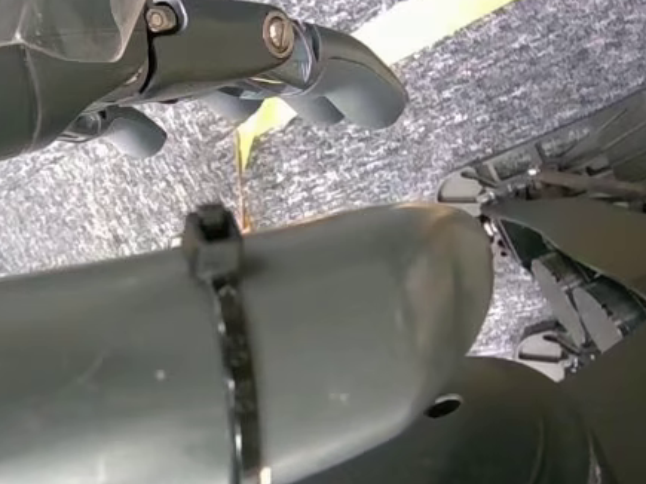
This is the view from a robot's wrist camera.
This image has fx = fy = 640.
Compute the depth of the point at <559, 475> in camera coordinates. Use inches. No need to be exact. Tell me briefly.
The z-distance from the camera to the point at <559, 475> is 5 in.
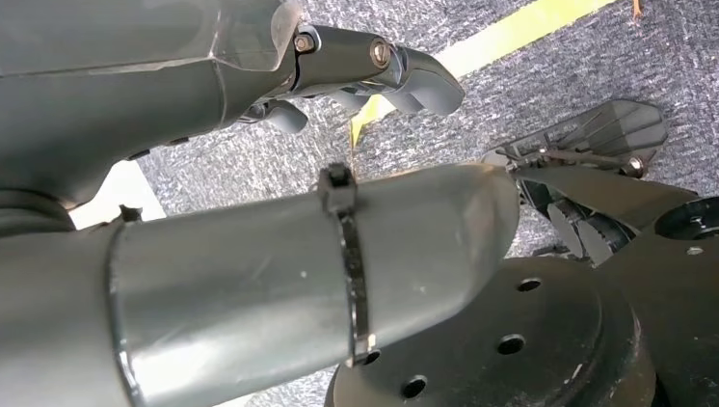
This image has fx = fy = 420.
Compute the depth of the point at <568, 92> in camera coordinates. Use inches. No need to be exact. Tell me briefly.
The z-distance from the camera to the point at <568, 92> is 21 in.
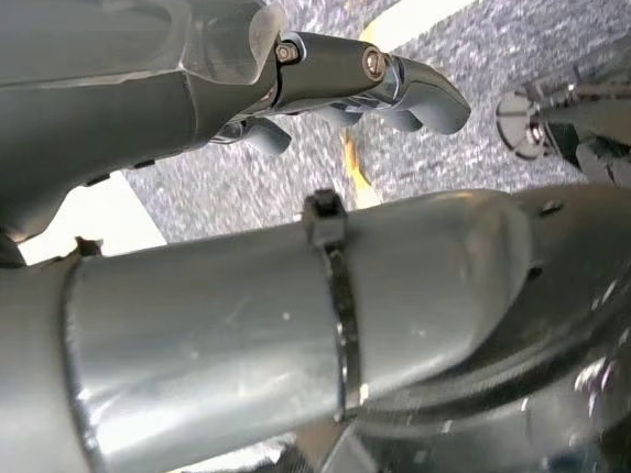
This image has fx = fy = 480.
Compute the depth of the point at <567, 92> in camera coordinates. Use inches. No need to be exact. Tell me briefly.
The z-distance from the camera to the point at <567, 92> is 19 in.
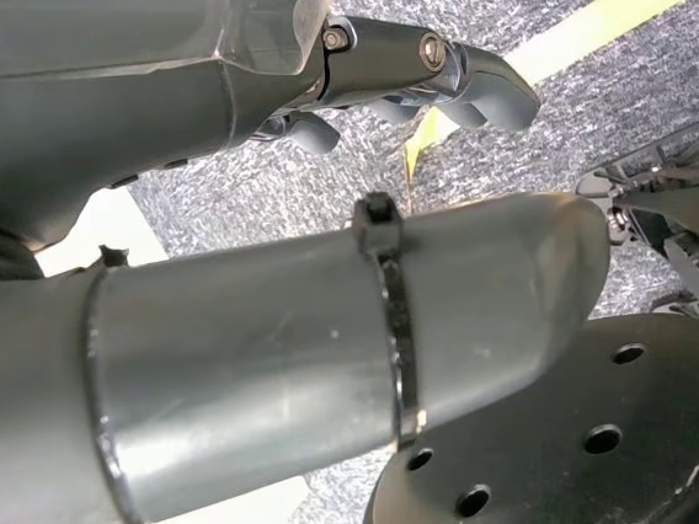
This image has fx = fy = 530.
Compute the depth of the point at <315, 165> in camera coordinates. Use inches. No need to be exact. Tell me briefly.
The z-distance from the camera to the point at <315, 165> is 31 in.
